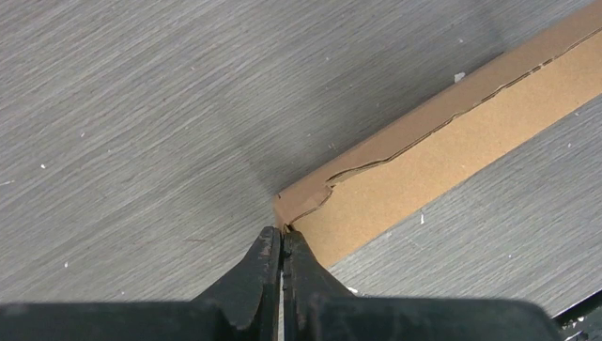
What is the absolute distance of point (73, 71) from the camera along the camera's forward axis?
0.29 meters

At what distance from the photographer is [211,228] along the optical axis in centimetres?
29.0

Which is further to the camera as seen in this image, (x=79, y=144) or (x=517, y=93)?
(x=79, y=144)

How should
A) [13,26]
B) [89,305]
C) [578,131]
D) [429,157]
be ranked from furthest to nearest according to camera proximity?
[578,131], [13,26], [429,157], [89,305]

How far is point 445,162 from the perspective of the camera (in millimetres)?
161

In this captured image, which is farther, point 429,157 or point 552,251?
point 552,251

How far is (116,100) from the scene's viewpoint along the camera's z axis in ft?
0.94

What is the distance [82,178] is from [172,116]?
7.9 cm

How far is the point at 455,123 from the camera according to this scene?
15.8 cm

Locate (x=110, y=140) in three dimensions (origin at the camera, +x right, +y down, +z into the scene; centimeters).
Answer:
(-13.7, -2.1, 28.7)

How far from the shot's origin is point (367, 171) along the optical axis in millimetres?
154

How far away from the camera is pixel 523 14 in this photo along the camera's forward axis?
307 mm

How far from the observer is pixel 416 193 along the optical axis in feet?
0.53

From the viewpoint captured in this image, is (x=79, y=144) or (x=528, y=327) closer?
(x=528, y=327)

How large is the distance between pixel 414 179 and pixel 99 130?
230mm

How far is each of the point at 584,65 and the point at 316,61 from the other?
17.1 cm

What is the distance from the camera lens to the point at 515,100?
16.0cm

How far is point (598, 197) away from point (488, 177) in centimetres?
8.6

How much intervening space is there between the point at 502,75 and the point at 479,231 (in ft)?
0.54

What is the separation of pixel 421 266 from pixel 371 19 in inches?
7.23

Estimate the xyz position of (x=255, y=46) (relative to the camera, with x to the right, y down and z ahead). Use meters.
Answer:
(-0.033, -0.089, 0.294)

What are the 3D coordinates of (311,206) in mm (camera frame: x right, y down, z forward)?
(4, 13, 150)

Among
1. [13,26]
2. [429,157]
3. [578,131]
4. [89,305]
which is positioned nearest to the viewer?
[89,305]
